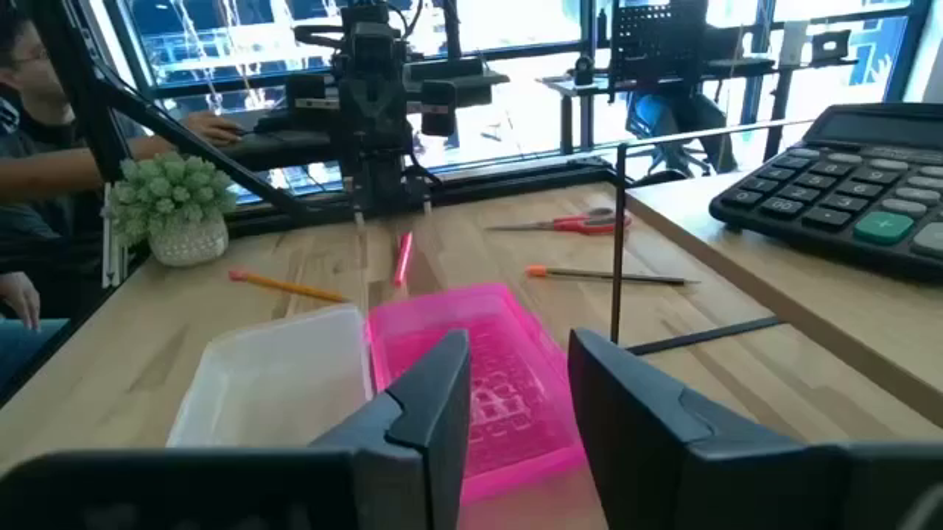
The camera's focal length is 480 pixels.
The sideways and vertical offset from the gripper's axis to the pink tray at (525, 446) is 2 centimetres to the right and 17 centimetres down.
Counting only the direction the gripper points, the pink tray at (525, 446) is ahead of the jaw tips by 16 centimetres.
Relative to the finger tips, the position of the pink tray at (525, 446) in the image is lower.
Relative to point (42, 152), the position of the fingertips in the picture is lower.
